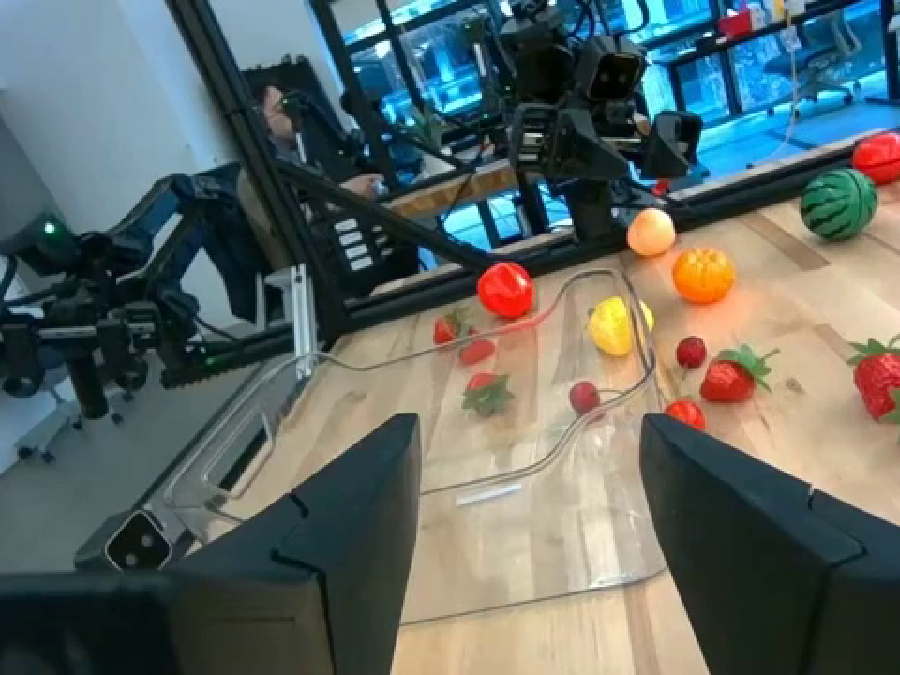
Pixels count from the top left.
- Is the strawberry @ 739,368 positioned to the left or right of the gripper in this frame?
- I'd say right.
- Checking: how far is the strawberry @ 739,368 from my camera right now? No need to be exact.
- 39cm, roughly.
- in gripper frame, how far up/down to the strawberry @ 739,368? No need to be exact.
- You'd move 10cm down.
